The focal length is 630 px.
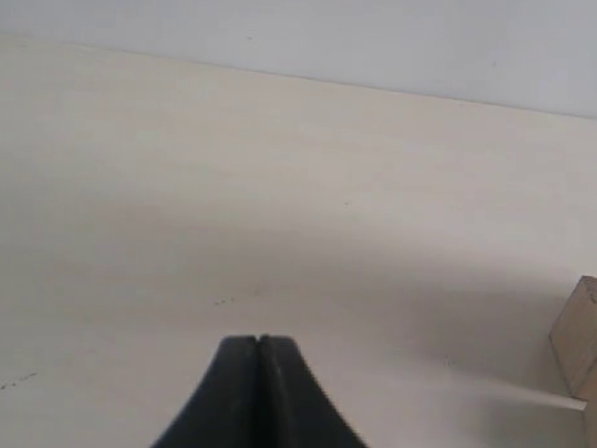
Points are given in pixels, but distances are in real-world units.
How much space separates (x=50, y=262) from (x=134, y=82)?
277 mm

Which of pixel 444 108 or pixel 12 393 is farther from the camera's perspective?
pixel 444 108

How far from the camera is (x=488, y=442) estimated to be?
0.333 m

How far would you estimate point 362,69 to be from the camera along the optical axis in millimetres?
684

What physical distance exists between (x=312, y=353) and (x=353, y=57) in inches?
15.91

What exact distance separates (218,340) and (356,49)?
0.414 meters

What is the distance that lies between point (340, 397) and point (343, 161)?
256 mm

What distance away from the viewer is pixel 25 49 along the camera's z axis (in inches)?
25.10

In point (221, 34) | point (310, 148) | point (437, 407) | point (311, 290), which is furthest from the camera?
point (221, 34)

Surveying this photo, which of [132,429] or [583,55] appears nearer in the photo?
[132,429]

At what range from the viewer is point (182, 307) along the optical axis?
374mm

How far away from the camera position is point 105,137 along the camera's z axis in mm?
520

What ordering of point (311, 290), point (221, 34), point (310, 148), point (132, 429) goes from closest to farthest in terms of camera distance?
point (132, 429), point (311, 290), point (310, 148), point (221, 34)

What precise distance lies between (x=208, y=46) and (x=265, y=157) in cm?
19.9

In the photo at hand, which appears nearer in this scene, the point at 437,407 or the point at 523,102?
the point at 437,407

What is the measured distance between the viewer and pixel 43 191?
44.5cm

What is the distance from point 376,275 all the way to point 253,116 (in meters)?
0.234

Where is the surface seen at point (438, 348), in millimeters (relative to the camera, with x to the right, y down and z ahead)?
(82, 73, 382)

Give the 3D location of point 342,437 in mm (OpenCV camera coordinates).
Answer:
(6, 28, 84)

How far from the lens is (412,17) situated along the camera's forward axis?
0.648 metres

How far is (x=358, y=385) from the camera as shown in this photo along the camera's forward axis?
348 millimetres

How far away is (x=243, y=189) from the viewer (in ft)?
1.600

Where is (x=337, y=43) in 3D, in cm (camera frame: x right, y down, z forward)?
(4.0, -19.0, 66.5)
